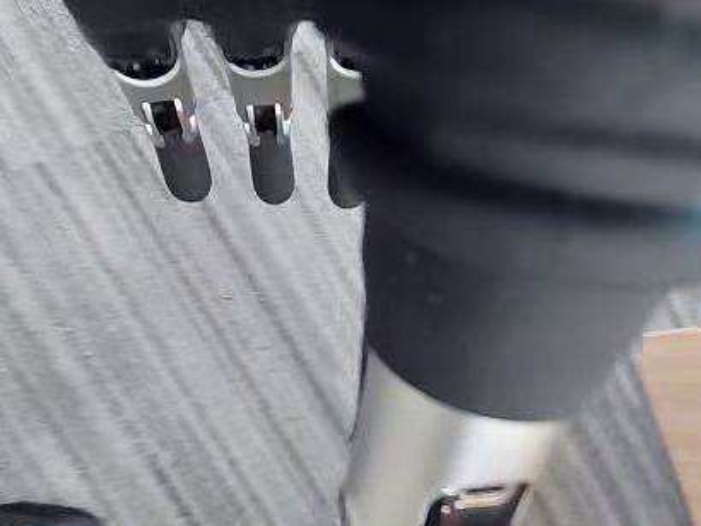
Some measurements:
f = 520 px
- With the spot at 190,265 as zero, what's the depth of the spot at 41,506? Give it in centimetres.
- My estimate is -11.9 centimeters.
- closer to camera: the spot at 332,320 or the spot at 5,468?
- Closer: the spot at 5,468
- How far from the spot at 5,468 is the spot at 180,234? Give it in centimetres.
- It's about 28.7 centimeters.
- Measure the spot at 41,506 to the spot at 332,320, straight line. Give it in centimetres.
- About 37.0 centimeters.
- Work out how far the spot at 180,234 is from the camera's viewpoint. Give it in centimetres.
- It's roughly 59.2 centimeters from the lens.
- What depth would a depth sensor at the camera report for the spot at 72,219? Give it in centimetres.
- Looks like 53.8 centimeters.
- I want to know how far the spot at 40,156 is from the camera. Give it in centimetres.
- It's about 53.6 centimeters away.
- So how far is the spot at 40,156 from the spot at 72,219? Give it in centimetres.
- Somewhere around 7.3 centimeters.
